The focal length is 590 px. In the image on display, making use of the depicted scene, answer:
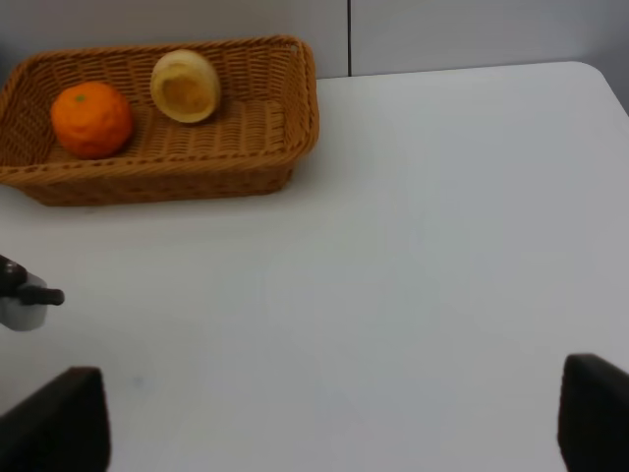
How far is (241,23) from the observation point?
0.620 metres

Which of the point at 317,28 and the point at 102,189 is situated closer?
the point at 102,189

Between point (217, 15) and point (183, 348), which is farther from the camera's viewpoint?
point (217, 15)

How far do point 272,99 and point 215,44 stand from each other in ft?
0.264

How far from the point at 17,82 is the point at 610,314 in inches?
21.83

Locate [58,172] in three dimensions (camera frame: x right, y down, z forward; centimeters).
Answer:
(-20.3, -5.4, 47.4)

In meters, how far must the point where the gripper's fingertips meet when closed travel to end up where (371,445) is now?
0.278

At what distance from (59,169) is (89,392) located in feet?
1.340

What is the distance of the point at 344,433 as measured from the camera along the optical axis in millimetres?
384

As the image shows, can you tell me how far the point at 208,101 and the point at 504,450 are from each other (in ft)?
1.333

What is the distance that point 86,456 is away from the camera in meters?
0.110

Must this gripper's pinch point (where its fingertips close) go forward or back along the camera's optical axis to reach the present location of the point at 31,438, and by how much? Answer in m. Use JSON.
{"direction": "back", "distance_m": 0.028}

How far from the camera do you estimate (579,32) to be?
63.9 centimetres

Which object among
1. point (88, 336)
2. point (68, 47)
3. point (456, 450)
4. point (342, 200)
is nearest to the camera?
point (456, 450)

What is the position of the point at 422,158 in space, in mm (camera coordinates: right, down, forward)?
(102, -77, 559)

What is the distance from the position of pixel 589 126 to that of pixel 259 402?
0.411 metres

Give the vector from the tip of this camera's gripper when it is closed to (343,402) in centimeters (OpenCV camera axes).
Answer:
(1.5, 7.8, 27.8)

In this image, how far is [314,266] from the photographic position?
478 mm

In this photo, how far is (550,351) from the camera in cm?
41.5

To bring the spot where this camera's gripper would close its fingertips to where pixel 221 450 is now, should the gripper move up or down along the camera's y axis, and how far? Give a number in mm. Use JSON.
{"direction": "down", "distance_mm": 103}

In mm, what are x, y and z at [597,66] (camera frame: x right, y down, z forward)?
(318, -195, 673)

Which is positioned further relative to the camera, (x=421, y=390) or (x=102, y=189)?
(x=102, y=189)

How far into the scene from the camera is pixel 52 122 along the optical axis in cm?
55.1

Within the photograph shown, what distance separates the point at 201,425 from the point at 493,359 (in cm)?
20.4

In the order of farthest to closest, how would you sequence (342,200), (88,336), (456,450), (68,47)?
1. (68,47)
2. (342,200)
3. (88,336)
4. (456,450)

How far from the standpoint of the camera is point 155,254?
0.496 meters

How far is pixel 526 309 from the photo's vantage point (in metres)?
0.439
